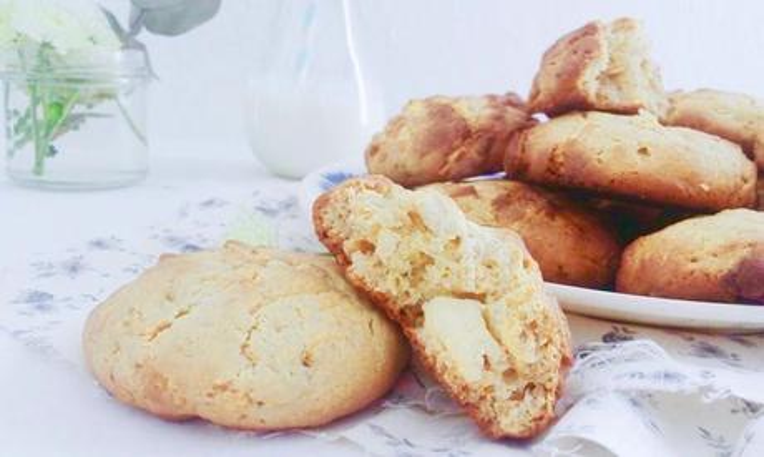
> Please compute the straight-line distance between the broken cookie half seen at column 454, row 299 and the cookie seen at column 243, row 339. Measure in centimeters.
5.6
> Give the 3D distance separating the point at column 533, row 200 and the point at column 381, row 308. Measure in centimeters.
9.6
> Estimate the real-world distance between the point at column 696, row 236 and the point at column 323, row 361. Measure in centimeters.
12.6
